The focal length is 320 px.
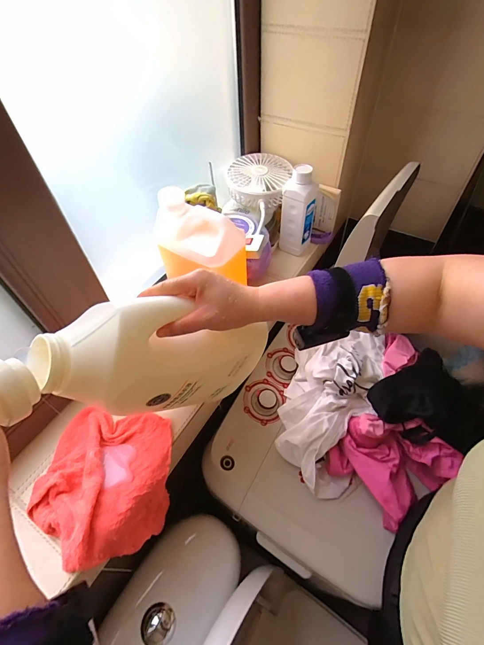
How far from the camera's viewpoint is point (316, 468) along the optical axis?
22.28 inches

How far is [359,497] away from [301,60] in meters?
0.807

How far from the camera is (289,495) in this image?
1.876ft

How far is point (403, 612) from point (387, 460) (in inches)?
8.61

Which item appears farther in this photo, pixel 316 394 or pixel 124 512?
pixel 316 394

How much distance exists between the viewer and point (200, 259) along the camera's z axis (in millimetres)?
526

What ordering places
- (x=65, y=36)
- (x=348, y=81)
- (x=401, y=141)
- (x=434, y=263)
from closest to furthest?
(x=434, y=263), (x=348, y=81), (x=401, y=141), (x=65, y=36)

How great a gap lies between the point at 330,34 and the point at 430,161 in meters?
0.461

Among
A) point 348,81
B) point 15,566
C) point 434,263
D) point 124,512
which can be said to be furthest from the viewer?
point 348,81

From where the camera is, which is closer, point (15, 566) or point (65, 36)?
point (15, 566)

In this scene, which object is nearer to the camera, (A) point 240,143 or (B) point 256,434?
(B) point 256,434

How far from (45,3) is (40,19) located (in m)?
0.045

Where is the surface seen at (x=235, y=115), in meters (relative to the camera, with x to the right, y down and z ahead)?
(-0.016, -0.485, 0.745)

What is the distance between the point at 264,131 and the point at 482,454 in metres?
0.780

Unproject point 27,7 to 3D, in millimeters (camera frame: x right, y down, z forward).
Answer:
(-618, -909, 918)

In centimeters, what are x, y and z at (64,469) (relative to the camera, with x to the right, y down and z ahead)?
(-26.3, 21.8, 47.0)

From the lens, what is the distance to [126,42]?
88.9 centimetres

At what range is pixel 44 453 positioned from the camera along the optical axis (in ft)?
1.719

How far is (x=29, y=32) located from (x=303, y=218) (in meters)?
1.035

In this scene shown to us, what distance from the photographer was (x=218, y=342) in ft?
1.304

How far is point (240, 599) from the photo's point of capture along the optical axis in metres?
0.525

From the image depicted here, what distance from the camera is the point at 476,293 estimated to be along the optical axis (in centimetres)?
30.3
